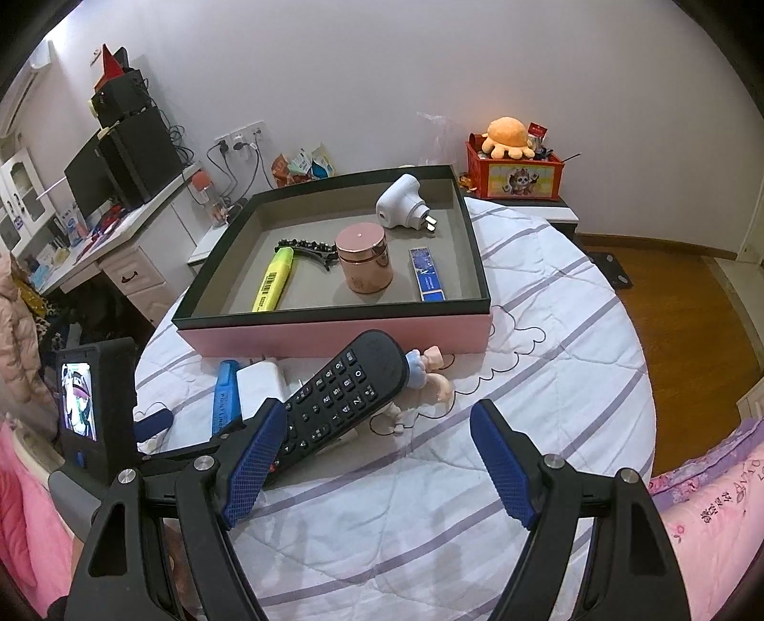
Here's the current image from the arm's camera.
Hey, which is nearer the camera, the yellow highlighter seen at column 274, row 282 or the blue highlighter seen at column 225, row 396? the blue highlighter
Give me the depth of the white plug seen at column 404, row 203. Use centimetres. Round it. 31 cm
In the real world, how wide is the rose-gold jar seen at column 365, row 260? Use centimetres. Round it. 4 cm
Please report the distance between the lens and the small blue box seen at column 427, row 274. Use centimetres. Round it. 26 cm
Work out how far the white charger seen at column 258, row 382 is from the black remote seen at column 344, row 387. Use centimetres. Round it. 9 cm
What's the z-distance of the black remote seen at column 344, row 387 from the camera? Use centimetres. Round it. 17 cm
